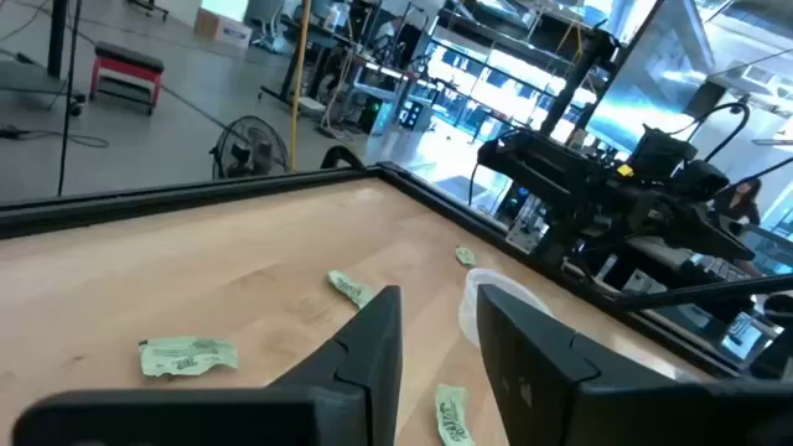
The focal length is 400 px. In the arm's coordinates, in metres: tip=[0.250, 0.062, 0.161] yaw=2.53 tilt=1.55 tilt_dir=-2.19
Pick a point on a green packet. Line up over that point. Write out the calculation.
Green packet: pixel (171, 354)
Spot straight below the gripper: below the image
Gap right in the image ≈ -0.096 m
Gap up in the image ≈ 0.114 m
Image right, in the arm's axes = (cos(yaw), sin(yaw)) = (cos(2.53), sin(2.53)) = (-0.819, 0.574)
Image up, in the arm's axes = (-sin(yaw), cos(yaw)) = (-0.574, -0.819)
Move = gap right · image right + gap up · image up = -0.096 · (-0.819, 0.574) + 0.114 · (-0.574, -0.819) = (0.013, -0.148) m
New position = tip + move = (0.250, 0.062) + (0.013, -0.148) = (0.263, -0.086) m
Length of the move = √(0.013² + (-0.148)²) = 0.149 m
Lined up before moving (within 0.02 m)? 0.149 ≥ 0.02, so no
